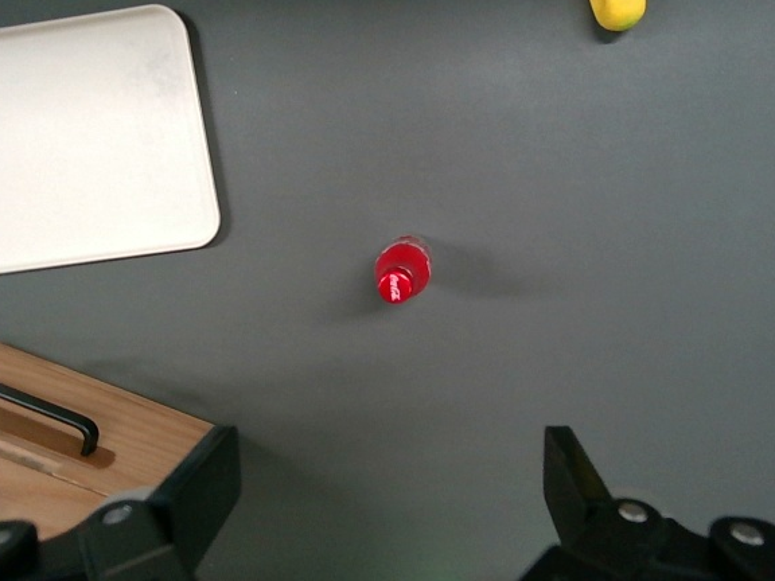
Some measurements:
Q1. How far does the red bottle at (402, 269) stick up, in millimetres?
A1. In this pose, the height of the red bottle at (402, 269) is 191 mm.

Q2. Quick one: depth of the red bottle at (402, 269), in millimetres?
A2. The red bottle at (402, 269) is at a depth of 423 mm.

